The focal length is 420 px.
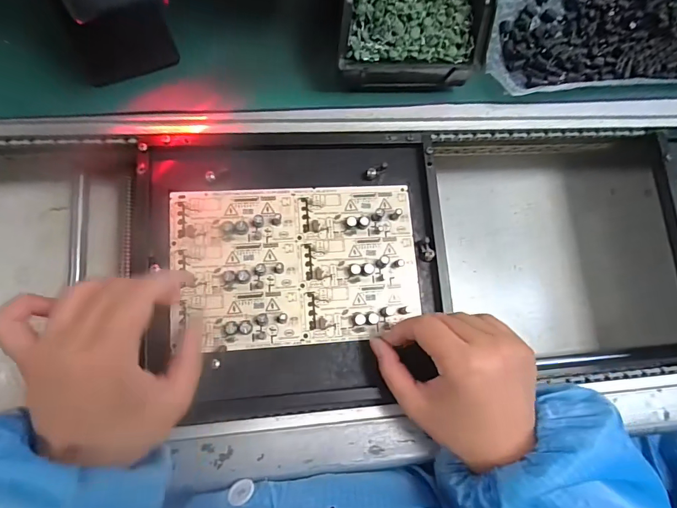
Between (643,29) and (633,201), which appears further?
(633,201)

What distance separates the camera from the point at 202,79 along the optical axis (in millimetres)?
378

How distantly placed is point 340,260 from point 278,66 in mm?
190

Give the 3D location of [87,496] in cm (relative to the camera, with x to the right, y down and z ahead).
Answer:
(-13.1, 12.6, 21.4)

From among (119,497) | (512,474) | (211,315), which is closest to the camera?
(119,497)

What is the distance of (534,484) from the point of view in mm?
247

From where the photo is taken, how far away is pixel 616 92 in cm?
42.2

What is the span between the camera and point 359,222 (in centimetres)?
36.5

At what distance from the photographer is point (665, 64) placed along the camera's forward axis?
42.6 cm

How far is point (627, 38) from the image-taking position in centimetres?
42.6

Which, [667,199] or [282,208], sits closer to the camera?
[282,208]

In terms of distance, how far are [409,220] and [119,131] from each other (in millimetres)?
265

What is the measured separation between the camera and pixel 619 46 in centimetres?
42.6

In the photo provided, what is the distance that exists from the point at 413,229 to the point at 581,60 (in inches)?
9.75

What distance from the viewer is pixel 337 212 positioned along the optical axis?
370 millimetres

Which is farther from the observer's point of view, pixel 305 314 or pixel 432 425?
pixel 305 314

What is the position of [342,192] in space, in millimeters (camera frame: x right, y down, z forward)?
(3, -56, 375)

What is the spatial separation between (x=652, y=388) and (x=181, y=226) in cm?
43.3

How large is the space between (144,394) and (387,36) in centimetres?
33.1

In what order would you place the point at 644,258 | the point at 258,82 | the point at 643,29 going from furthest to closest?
the point at 644,258 > the point at 643,29 > the point at 258,82

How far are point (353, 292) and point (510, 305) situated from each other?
0.238 m

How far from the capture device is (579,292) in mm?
506

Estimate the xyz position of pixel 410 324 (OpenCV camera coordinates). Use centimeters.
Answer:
(5.3, 5.2, 31.0)
